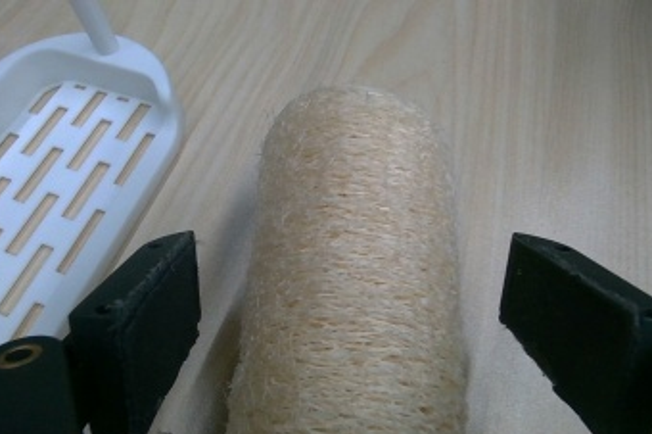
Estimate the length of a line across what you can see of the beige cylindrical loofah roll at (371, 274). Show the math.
True span: about 4.1 cm
Endpoints: (250, 274), (455, 274)
Span in pixels = 455 - 250 = 205 px
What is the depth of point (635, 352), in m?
0.062
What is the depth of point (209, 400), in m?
0.109
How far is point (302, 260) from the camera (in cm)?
7.7
